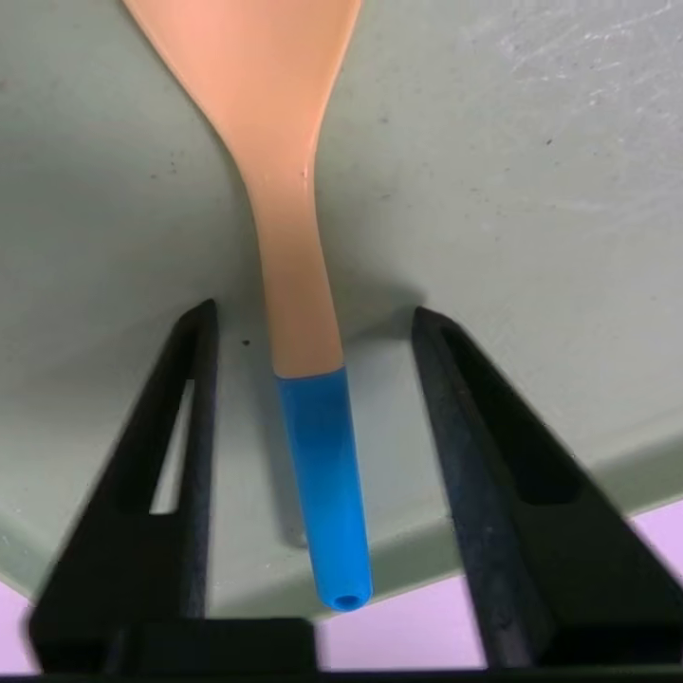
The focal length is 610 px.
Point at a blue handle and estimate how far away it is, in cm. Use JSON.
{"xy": [314, 396], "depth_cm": 11.7}
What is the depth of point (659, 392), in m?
0.138
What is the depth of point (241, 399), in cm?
13.4
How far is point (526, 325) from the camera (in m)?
0.125
